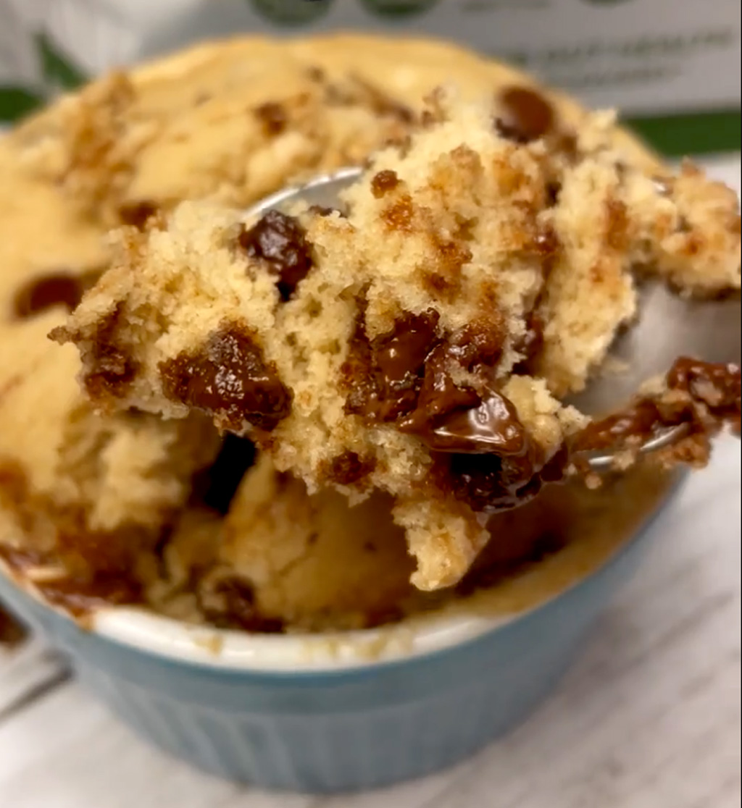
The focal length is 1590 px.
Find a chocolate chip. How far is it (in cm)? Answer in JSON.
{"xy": [228, 381], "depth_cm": 14.6}
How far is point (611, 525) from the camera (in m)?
0.174
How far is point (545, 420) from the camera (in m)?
0.147
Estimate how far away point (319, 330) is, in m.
0.152
